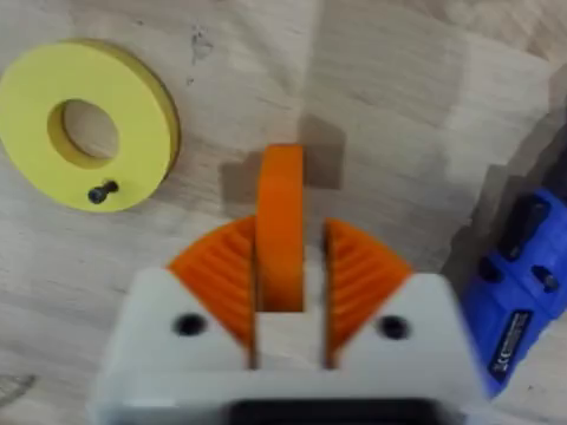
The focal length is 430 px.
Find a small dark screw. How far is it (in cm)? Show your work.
Pixel: (104, 190)
Opposite edges: (90, 201), (115, 181)
Span in pixels = sqrt((115 - 90)^2 + (201 - 181)^2) = 32 px
Physical span: about 1.6 cm
Distance from the camera = focal length * physical span / span in pixels = 430 * 1.6 / 32 = 21.5 cm
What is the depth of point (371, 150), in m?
0.234
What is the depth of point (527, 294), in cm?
22.4
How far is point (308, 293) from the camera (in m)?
0.279
